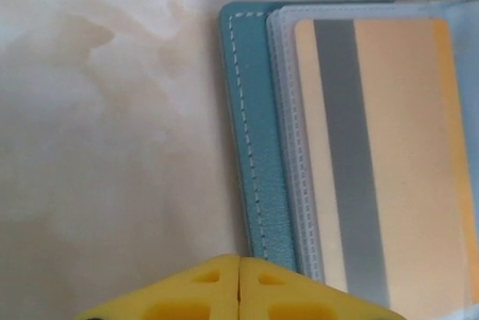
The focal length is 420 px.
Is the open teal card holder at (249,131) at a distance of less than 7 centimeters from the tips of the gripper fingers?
Yes.

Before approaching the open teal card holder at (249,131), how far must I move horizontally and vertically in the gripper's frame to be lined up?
Right by 0.2 centimeters / up by 2.3 centimeters.

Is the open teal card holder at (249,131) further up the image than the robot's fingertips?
Yes.

